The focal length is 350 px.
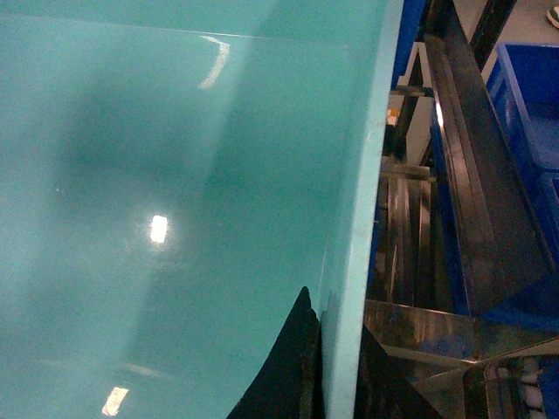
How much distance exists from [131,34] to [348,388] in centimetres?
21.6

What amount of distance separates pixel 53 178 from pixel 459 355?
1.004ft

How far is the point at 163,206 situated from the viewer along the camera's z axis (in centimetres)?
17.3

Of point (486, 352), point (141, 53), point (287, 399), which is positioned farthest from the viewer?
point (486, 352)

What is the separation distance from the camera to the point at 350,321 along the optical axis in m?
0.07

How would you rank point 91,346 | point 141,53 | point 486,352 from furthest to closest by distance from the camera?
point 486,352 → point 141,53 → point 91,346

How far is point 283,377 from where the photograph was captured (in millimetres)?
67

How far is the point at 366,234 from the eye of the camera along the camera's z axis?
0.240 ft

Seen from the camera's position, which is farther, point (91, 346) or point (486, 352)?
point (486, 352)

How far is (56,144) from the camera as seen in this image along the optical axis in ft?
0.62

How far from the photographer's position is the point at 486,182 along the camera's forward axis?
0.42 metres

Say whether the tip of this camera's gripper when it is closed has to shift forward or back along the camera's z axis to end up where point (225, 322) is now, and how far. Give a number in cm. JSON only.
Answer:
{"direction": "forward", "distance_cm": 5.3}

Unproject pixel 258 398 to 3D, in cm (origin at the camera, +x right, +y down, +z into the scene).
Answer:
(-0.5, 3.3, 6.3)

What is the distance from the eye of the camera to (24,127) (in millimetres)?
194

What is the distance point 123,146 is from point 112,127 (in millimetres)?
13

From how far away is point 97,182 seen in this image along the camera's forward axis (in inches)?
7.09

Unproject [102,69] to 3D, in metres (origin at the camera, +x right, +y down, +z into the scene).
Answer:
(-0.103, -0.083, 0.197)

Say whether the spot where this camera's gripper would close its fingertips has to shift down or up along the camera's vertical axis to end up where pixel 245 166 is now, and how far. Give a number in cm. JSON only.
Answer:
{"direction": "up", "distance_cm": 4.8}

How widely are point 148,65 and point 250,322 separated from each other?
149mm

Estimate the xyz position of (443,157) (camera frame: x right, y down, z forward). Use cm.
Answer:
(25.6, -9.6, 57.2)

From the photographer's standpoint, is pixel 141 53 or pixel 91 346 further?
pixel 141 53

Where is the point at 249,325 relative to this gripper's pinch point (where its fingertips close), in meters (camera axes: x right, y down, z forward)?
(-0.025, 0.024, 0.051)

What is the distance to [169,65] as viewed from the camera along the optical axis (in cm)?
19.3

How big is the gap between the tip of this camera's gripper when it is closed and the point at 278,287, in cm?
5.7

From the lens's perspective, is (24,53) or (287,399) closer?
(287,399)

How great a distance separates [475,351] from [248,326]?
8.43 inches

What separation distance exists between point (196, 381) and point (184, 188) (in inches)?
3.48
